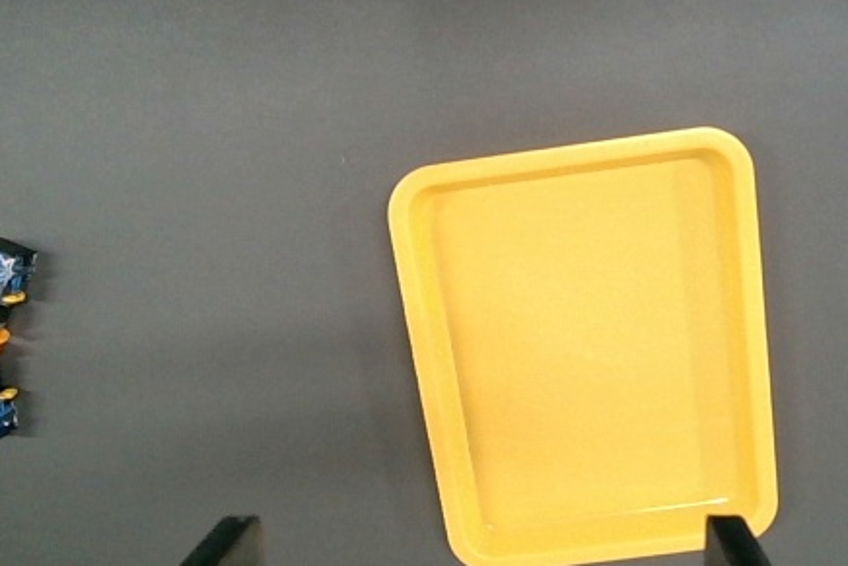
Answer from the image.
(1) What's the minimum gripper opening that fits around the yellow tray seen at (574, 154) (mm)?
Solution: About 267 mm
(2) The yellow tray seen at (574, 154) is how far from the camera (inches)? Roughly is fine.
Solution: About 21 in
